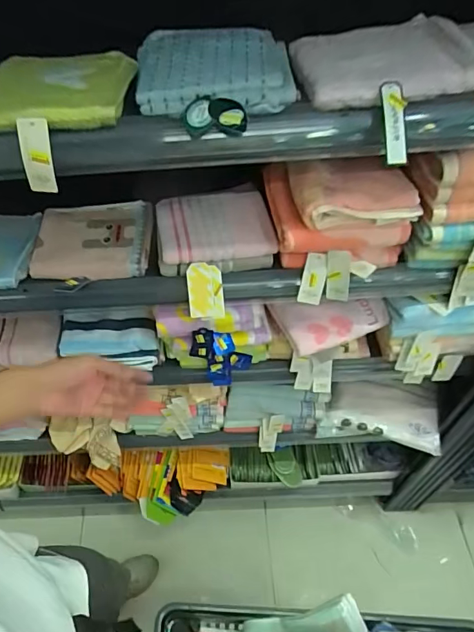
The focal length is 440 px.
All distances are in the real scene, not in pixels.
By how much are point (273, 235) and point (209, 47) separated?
25.4 cm

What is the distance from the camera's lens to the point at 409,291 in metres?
0.782

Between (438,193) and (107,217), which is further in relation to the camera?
(107,217)

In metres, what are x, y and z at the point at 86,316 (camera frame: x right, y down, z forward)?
(-0.302, 0.007, 0.850)

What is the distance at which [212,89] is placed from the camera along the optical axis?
53.8cm

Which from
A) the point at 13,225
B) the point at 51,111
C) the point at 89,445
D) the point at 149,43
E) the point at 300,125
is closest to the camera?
the point at 51,111

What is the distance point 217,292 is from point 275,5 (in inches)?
17.98

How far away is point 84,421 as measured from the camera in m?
1.078

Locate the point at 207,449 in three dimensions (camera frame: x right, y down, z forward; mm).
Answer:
(-100, 422, 1315)

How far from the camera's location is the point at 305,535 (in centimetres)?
145.4

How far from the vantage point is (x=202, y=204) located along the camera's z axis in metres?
0.780

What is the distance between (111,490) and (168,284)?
811 mm

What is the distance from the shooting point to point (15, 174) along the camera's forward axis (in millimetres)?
542

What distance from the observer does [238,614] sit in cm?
60.0

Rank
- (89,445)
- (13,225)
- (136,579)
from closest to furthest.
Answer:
(13,225) < (89,445) < (136,579)

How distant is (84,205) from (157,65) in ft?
1.005

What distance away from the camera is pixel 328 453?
1.351 meters

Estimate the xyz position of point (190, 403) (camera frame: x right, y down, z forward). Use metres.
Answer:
(-0.122, 0.222, 1.059)

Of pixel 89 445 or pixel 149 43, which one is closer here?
pixel 149 43

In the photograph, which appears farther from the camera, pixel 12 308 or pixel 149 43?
pixel 12 308

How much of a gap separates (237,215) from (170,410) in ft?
1.722

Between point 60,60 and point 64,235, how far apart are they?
0.259 metres

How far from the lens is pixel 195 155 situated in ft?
1.820
